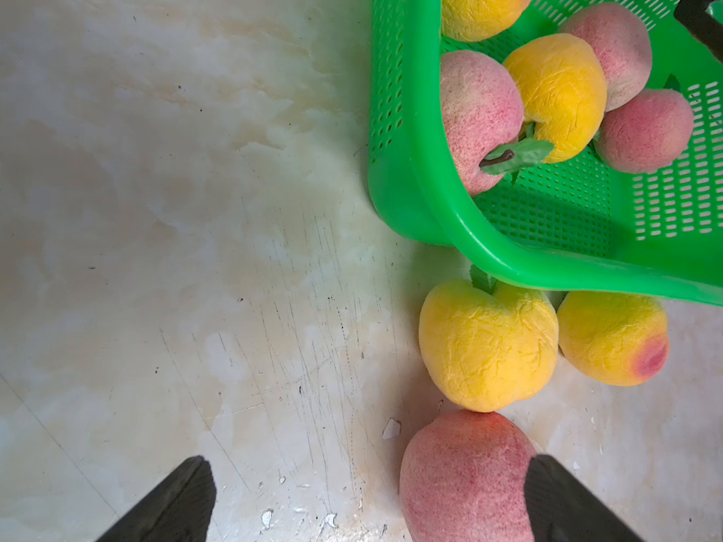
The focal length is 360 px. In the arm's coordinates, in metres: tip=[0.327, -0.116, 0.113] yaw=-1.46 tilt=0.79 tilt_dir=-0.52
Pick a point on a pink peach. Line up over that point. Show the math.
Pink peach: pixel (466, 495)
Where the gripper would land: (261, 410)
Offset right in the picture ~ 0.080 m
Offset up in the picture ~ -0.035 m
Picture right, in the arm's axes = (cos(yaw), sin(yaw)) = (cos(-1.46), sin(-1.46)) = (0.111, -0.994)
Picture up, in the arm's axes = (-sin(yaw), cos(yaw)) = (0.994, 0.111)
Move = offset right * picture right + offset up * picture up = 0.080 * (0.111, -0.994) + (-0.035) * (0.994, 0.111) = (-0.026, -0.083) m
Goal = tip + move = (0.327, -0.116) + (-0.026, -0.083) = (0.301, -0.199) m
Length of the move = sqrt((-0.026)**2 + (-0.083)**2) = 0.087 m
Lined up already (within 0.02 m)? 0.087 >= 0.02, so no
